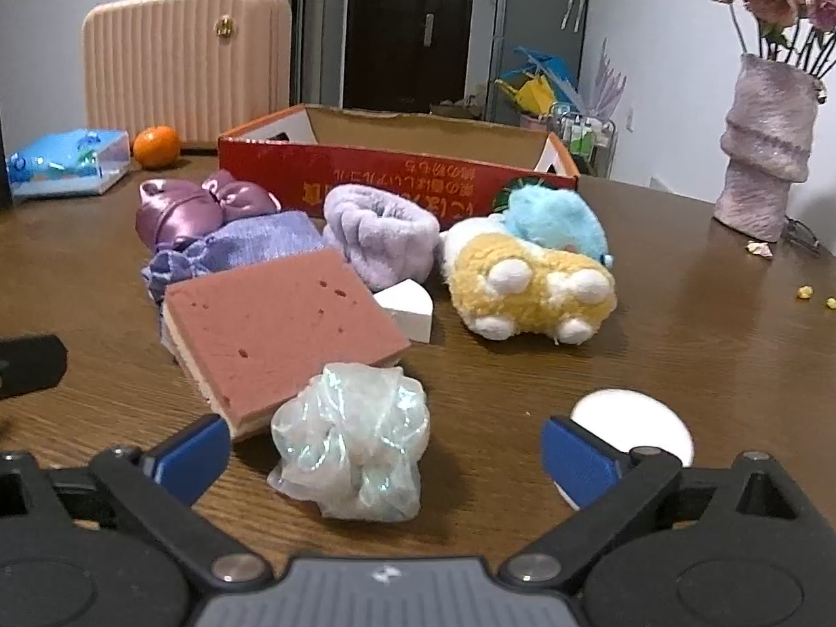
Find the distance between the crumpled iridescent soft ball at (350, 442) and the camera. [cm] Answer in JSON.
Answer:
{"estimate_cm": 17.4}
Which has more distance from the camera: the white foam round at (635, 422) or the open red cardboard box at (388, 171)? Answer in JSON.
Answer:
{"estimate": "open red cardboard box"}
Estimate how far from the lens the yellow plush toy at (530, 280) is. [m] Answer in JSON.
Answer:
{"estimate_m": 0.280}
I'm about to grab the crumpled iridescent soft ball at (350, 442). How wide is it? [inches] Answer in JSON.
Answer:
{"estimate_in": 2.3}
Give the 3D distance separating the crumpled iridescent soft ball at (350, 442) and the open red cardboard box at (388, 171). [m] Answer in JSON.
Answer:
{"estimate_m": 0.301}
